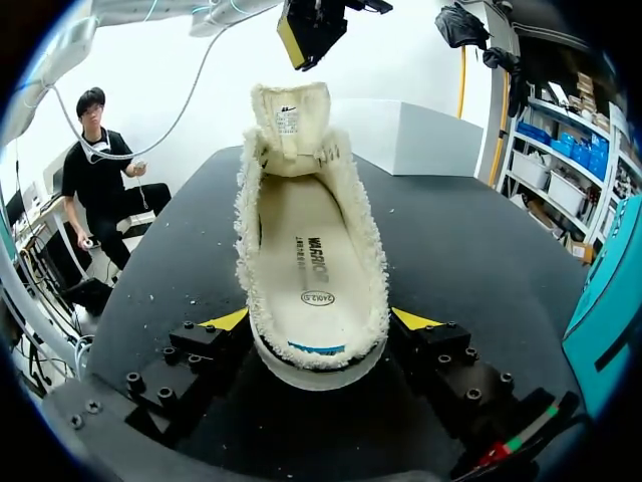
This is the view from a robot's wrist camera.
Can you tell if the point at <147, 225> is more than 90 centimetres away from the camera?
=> Yes
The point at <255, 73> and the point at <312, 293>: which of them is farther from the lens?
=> The point at <255, 73>
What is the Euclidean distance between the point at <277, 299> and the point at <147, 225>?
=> 198.5 centimetres
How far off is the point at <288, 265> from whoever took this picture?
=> 12.5 centimetres
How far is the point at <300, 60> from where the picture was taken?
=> 10.2 centimetres
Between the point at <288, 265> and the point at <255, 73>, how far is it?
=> 154.8 centimetres
